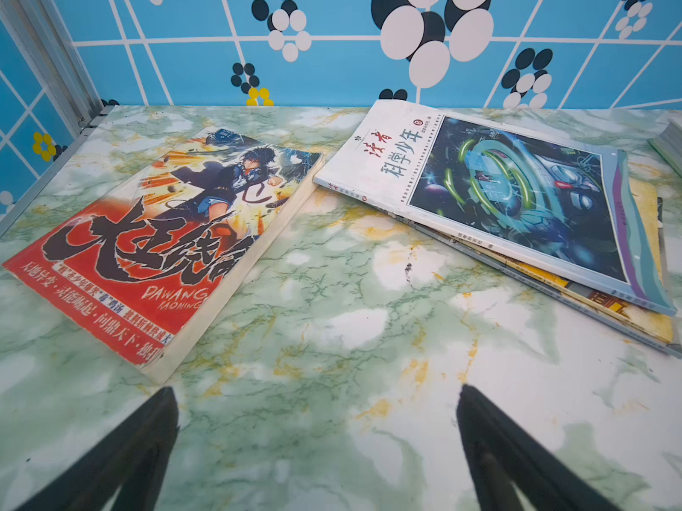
How far apart are the fingertips and the cover at (131, 264) (cm)? 16.0
